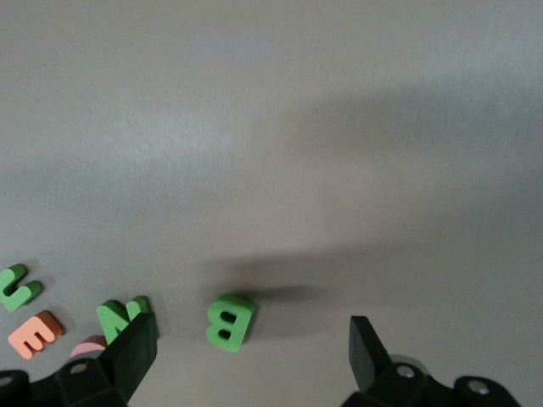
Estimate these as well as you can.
Which way to the small green letter located at <231, 313> from the tool tip, left or right?

left

In the photo, does the orange letter located at <42, 328> appear to the left of the hand?

yes

Along the tool's pointing axis, how far past the tip is the small green letter located at <231, 313> (centimetres)? Digits only.

3.5

Along the line the hand is pointing, how far ahead of the fingertips does the orange letter located at <42, 328> lie (centimetres)? Digits only.

4.5

